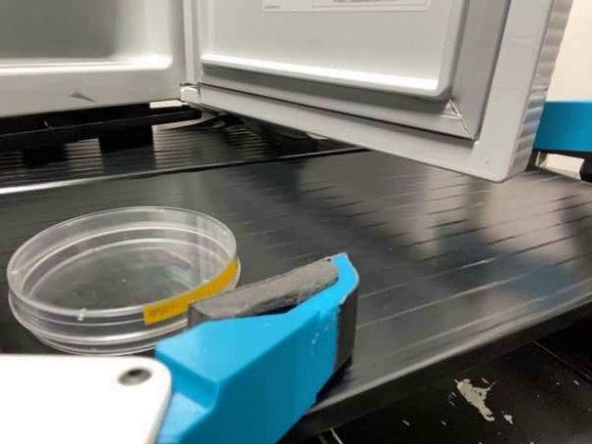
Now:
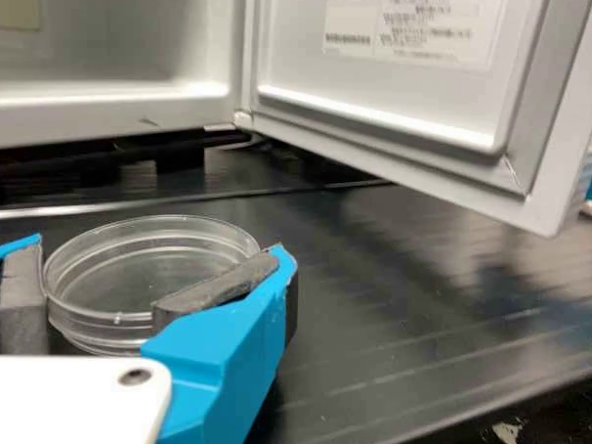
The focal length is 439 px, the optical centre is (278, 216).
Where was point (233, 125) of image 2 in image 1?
[180, 101]
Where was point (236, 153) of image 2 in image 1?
[187, 130]
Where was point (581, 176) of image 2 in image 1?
[528, 113]
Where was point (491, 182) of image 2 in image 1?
[438, 129]
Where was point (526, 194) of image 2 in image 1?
[473, 138]
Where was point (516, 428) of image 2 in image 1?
[484, 391]
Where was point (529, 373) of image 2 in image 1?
[482, 321]
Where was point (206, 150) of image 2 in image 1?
[154, 127]
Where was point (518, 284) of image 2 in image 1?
[472, 236]
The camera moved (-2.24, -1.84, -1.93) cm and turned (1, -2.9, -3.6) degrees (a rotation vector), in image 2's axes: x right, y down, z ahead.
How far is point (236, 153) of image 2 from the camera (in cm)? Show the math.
Match in image 1: (187, 130)
Lens distortion: small
Without the rotation = (187, 130) rotated by (-1, 2.9, 3.6) degrees = (215, 134)
Parallax in x = 215 - 236 = -21 px
Pixels from centre = 215 - 278 = -63 px
Depth = (focal length × move right - pixels from centre × move ahead) / parallax = (439 × (-2.24) - (-63) × (-1.93)) / (-21) = (-983.36 - 121.59) / (-21) = -1104.95 / (-21) = 52.6 cm
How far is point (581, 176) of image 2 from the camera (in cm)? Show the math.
Match in image 1: (528, 113)
Lens distortion: small
Without the rotation = (528, 113) rotated by (-1, 2.9, 3.6) degrees = (563, 135)
Parallax in y = 135 - 176 = -41 px
Pixels from centre = 135 - 216 = -81 px
Depth = (focal length × move down - pixels from centre × move ahead) / parallax = (439 × (-1.84) - (-81) × (-1.93)) / (-41) = (-807.76 - 156.33) / (-41) = -964.09 / (-41) = 23.5 cm
